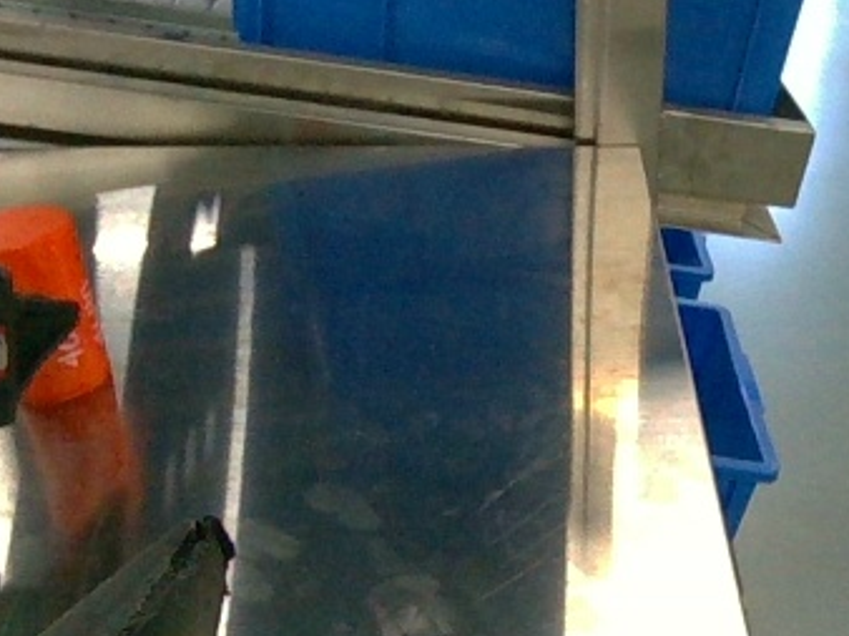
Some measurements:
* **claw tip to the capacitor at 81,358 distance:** 42.7 centimeters
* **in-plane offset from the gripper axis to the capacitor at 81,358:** left by 22.6 centimeters; down by 17.9 centimeters
